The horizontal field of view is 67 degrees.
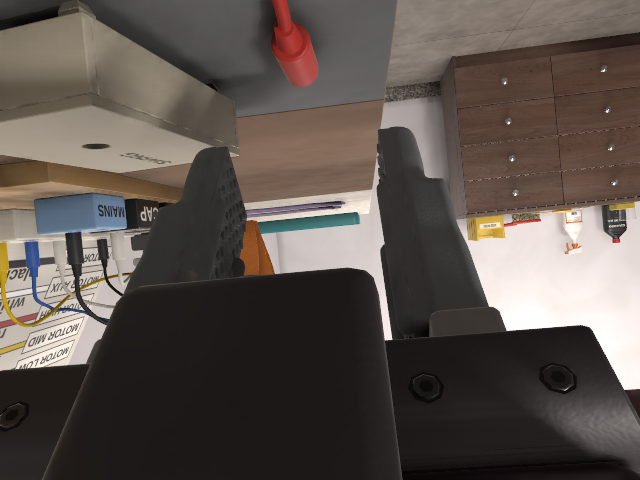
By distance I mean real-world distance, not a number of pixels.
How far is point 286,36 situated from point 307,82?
0.033m

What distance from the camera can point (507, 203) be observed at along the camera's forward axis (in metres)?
2.541

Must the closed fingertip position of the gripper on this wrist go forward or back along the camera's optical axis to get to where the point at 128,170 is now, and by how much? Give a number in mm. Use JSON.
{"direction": "forward", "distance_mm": 54}

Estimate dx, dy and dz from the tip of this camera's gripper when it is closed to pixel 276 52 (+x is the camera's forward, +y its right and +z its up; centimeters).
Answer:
(-1.1, -0.9, 3.5)

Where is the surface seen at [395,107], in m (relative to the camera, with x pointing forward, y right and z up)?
(3.040, 0.471, 0.826)

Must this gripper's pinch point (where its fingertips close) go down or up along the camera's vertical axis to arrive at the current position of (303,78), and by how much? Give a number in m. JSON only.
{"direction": "up", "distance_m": 0.033}

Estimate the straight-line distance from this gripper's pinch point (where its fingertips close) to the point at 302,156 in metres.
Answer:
0.244

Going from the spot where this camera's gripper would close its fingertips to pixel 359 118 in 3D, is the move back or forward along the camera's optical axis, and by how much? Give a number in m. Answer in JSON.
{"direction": "forward", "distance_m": 0.125}

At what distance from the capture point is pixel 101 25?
12.1 cm

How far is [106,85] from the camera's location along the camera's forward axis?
121 mm

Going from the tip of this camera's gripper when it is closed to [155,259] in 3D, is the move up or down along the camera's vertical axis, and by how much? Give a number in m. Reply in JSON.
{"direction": "down", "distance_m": 0.025}

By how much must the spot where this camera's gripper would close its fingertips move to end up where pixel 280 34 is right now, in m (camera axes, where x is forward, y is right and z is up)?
(-0.021, -0.007, 0.036)

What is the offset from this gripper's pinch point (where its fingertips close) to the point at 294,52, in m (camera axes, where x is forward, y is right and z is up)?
(-0.012, -0.004, 0.035)

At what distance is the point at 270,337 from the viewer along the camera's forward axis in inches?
1.97

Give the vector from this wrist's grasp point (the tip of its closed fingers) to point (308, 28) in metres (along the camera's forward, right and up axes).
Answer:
(-0.005, 0.000, 0.045)

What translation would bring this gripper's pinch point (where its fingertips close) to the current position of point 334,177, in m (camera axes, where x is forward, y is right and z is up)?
(0.414, 0.021, 0.052)

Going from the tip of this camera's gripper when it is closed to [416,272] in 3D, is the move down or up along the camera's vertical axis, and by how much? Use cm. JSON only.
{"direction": "down", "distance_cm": 2.7}

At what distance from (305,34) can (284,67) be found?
1.3 cm

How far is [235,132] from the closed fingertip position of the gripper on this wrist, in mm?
58
